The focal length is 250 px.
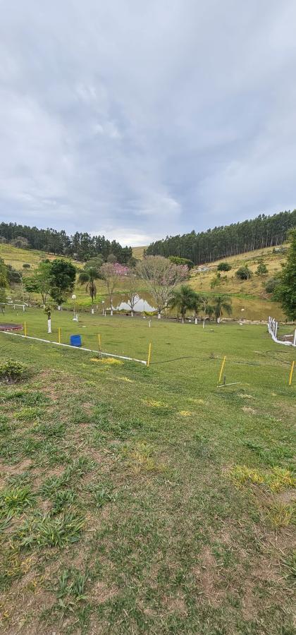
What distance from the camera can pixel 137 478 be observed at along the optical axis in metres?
3.27

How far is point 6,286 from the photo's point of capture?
89.5ft

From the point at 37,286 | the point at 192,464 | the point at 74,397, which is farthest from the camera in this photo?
the point at 37,286

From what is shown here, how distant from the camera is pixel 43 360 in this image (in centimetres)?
926

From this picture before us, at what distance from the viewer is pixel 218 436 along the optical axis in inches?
184

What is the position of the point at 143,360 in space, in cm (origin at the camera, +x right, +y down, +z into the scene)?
(-21, 203, 1147)

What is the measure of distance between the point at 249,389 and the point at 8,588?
26.4 ft

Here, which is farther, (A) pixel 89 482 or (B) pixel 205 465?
(B) pixel 205 465

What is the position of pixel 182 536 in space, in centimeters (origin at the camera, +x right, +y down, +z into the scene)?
(35, 225, 252)

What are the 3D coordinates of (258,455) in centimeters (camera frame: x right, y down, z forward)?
(185, 231, 412)

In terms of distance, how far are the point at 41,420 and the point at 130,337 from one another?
44.1 ft

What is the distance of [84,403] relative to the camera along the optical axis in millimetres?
5301

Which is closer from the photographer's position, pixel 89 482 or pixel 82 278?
pixel 89 482

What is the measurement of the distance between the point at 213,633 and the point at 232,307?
152 ft

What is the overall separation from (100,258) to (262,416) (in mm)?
79026

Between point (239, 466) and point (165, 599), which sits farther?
point (239, 466)

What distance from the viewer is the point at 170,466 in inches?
142

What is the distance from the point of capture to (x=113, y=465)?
347cm

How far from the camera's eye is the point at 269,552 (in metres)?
2.42

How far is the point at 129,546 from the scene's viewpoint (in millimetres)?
2387

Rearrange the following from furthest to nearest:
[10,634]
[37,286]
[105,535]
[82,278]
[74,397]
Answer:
[82,278] > [37,286] > [74,397] > [105,535] > [10,634]

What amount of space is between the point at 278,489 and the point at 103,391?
4170 millimetres

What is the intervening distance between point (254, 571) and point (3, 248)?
94.5m
